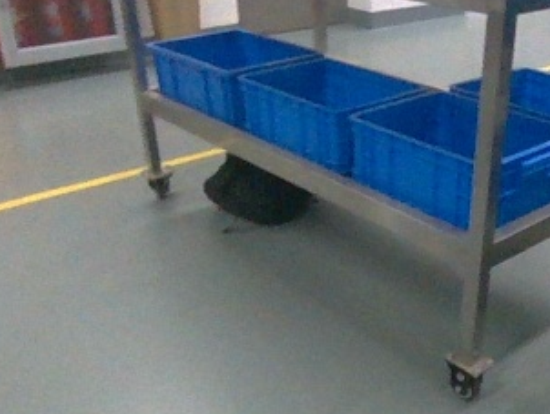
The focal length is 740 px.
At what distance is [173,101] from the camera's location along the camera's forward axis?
7.882 ft

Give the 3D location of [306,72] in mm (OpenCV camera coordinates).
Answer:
(100, -392, 2237)

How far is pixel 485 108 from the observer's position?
1317 mm

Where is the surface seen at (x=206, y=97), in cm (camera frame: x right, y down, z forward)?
(-18.9, -31.1, 224.2)

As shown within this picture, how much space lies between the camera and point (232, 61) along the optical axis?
2.560m

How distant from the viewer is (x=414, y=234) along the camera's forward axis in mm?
1576

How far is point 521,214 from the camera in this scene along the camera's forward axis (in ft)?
5.035

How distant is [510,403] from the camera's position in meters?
1.552

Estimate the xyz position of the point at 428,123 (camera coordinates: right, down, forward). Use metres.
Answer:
(0.399, -0.216, 1.911)

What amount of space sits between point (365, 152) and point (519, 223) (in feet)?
1.294

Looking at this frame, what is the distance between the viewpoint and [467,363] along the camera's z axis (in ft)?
5.027

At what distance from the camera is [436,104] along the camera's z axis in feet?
6.231

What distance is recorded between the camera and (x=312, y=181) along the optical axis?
185.7 cm
